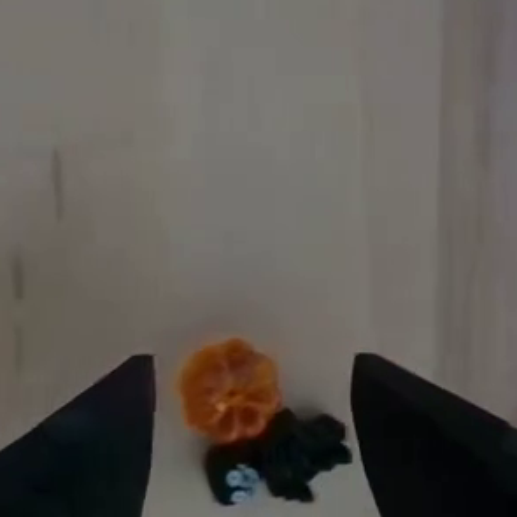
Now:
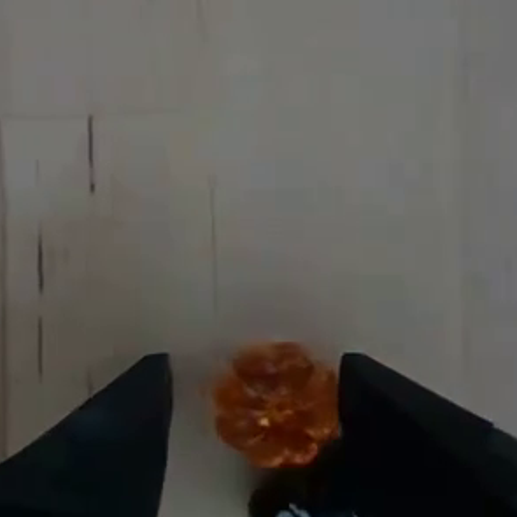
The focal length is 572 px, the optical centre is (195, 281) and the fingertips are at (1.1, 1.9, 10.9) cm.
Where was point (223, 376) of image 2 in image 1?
[180, 366]
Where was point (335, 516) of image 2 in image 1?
[274, 470]
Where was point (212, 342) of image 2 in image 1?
[169, 339]
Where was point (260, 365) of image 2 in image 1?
[213, 358]
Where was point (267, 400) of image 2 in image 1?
[222, 386]
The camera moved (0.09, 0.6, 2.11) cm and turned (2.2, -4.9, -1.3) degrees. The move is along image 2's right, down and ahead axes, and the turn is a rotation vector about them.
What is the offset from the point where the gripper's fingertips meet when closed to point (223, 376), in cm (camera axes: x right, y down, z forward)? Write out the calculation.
Same point in image 1: (180, 366)
Lens distortion: small, but there's too little parallax to triangulate reliably
Depth by eye ≈ 10.9 cm
Right of the camera = (x − centre x) × depth / focal length = (223 − 195) × 10.9 / 572 = 0.5 cm
Down from the camera = (y − centre y) × depth / focal length = (376 − 281) × 10.9 / 572 = 1.8 cm
From the fingertips = (right, down, depth) − fingertips = (0.5, 1.8, 10.9) − (1.1, 1.9, 10.9) = (-0.6, -0.1, 0.0) cm
Would closing now pinch that exact spot? yes
